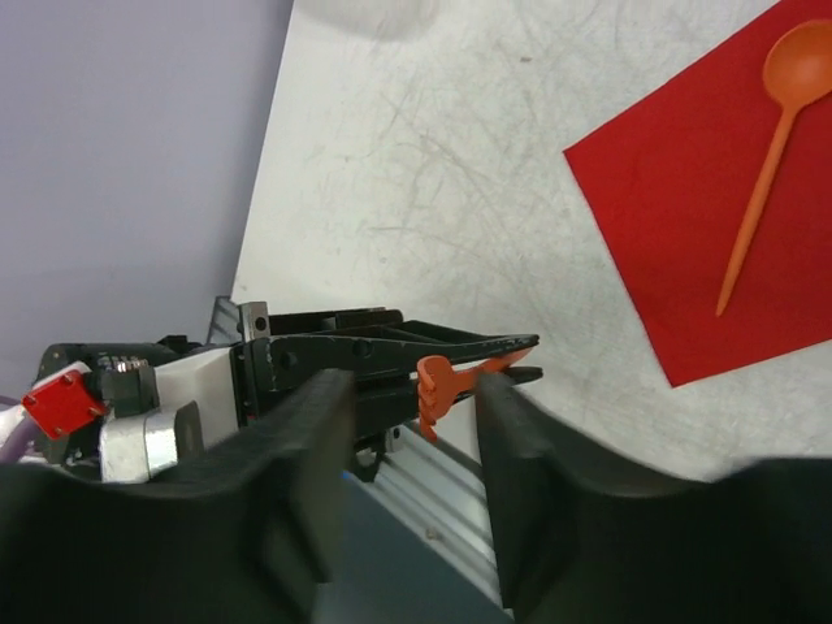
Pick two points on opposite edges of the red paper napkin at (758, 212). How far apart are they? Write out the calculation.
Real span: about 19.8 cm
Edges: (693, 67), (818, 343)
Span in pixels = sqrt((818 - 693)^2 + (343 - 67)^2) = 303 px
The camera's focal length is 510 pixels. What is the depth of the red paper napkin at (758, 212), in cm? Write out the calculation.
Distance = focal length * real span / span in pixels = 510 * 19.8 / 303 = 33.3 cm
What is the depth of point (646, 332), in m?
0.361
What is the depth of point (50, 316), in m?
0.621
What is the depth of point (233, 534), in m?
0.066
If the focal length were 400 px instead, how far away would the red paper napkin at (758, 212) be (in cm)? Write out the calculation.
Distance = focal length * real span / span in pixels = 400 * 19.8 / 303 = 26.1 cm
